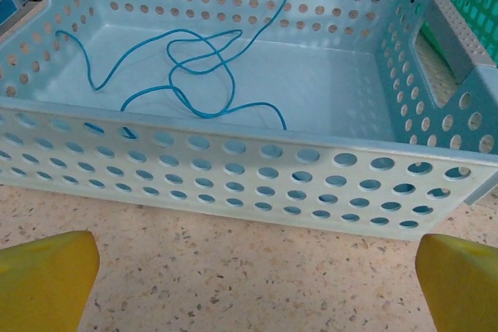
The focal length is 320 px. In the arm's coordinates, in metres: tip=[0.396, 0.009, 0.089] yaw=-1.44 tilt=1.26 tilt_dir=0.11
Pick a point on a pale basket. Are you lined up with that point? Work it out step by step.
Pale basket: pixel (235, 175)
Where the gripper would land if lowered straight down: (245, 325)
Error right in the image ≈ -0.008 m
Error up in the image ≈ 0.046 m
Image right, in the arm's axes = (cos(yaw), sin(yaw)) = (cos(-1.44), sin(-1.44)) = (0.130, -0.991)
Image up, in the arm's axes = (-sin(yaw), cos(yaw)) = (0.991, 0.130)
Move = error right × image right + error up × image up = -0.008 × (0.130, -0.991) + 0.046 × (0.991, 0.130) = (0.045, 0.014) m
New position = tip + move = (0.396, 0.009) + (0.045, 0.014) = (0.441, 0.023) m
Length of the move = √(0.045² + 0.014²) = 0.047 m
Lined up (within 0.02 m)? 0.047 ≥ 0.02, so no
